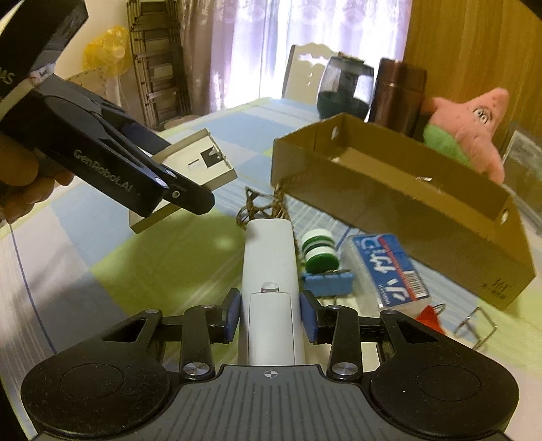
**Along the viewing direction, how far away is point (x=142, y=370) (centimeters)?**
approximately 5.1 cm

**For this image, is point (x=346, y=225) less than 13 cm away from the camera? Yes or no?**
no

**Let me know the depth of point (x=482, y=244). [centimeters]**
approximately 17.9 cm

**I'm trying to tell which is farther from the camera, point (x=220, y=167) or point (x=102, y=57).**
point (x=102, y=57)

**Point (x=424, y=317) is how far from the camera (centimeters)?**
approximately 14.1 cm

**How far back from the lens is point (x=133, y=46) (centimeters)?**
approximately 129.0 cm

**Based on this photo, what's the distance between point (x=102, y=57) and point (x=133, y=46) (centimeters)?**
approximately 32.1 cm

